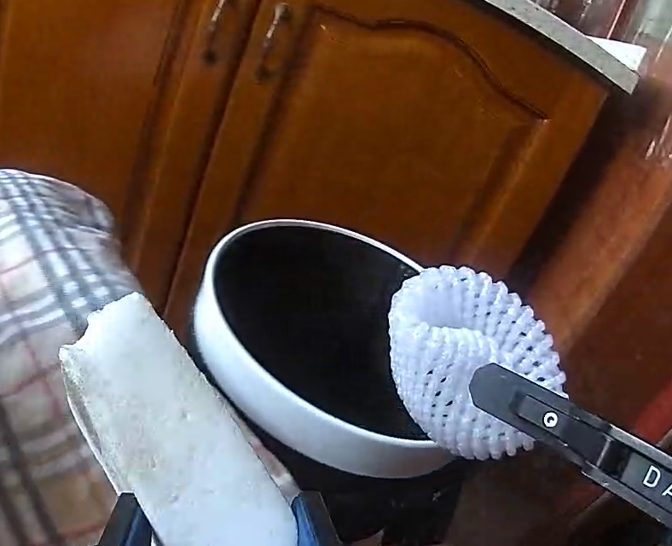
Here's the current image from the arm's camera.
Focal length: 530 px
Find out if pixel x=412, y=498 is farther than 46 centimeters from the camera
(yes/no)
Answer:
no
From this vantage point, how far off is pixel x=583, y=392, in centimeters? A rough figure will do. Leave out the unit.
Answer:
66
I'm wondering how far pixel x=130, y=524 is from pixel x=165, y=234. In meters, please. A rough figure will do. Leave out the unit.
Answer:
0.73
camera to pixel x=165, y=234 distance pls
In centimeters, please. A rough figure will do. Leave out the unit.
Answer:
78
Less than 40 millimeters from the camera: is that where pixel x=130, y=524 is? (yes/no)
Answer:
no
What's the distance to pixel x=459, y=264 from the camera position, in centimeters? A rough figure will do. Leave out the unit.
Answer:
76
